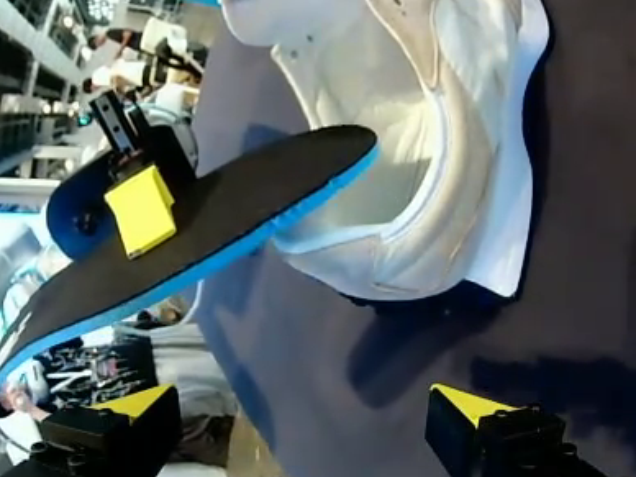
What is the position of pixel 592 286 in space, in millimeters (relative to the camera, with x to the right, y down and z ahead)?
(136, 20, 130)

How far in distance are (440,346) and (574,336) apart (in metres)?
0.090

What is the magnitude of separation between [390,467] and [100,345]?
1.457 meters

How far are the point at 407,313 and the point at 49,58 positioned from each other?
7600 millimetres

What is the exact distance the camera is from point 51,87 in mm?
4560

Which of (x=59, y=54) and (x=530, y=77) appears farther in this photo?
(x=59, y=54)

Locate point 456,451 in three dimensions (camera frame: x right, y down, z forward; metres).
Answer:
(0.041, 0.060, 0.079)

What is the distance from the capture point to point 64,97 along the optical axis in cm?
470.9

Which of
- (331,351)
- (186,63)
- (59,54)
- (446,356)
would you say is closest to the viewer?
(446,356)

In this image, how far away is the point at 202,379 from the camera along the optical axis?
1424 mm

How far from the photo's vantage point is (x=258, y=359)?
415 millimetres

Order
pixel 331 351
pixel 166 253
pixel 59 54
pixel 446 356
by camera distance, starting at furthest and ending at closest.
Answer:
pixel 59 54, pixel 331 351, pixel 446 356, pixel 166 253

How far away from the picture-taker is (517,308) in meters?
0.165

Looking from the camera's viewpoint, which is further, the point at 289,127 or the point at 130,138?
the point at 289,127

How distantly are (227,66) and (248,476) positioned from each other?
8.872 ft

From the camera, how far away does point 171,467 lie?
2351 millimetres

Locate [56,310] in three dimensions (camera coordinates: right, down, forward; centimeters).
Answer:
(-10.3, 2.6, 10.5)

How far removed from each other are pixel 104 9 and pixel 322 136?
7.543 meters

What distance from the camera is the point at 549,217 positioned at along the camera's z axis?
153 millimetres

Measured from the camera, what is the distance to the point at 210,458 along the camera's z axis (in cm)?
248.9

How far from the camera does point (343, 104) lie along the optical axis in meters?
0.179

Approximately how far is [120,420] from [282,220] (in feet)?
0.238

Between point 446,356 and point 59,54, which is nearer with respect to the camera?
point 446,356
